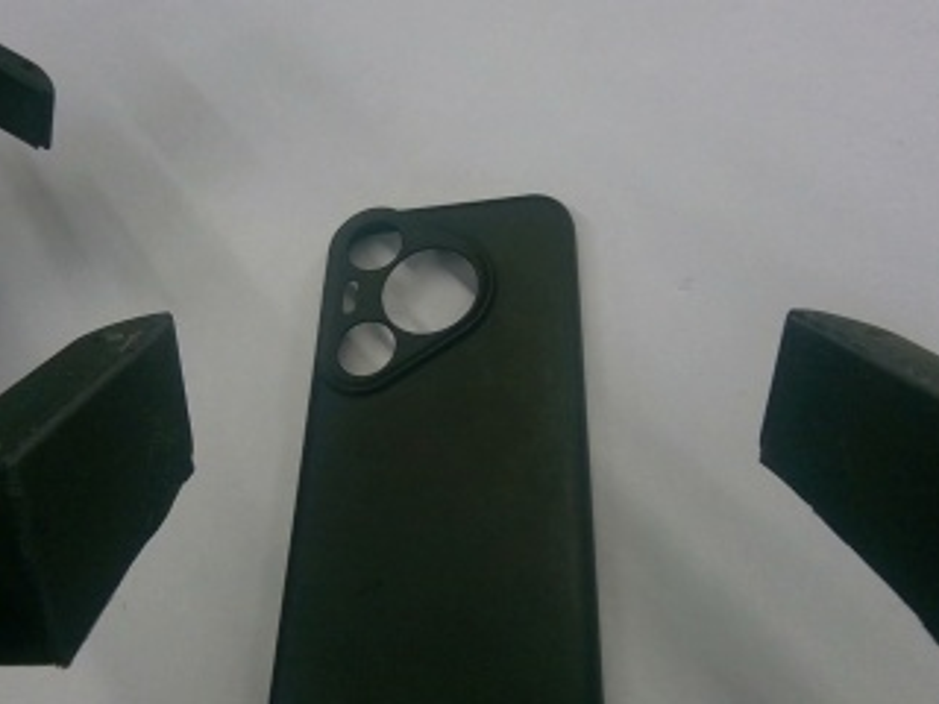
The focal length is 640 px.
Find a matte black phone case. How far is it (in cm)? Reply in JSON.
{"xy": [438, 614], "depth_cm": 14.7}
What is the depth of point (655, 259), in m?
0.186
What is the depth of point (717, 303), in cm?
17.6
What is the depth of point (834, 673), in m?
0.133
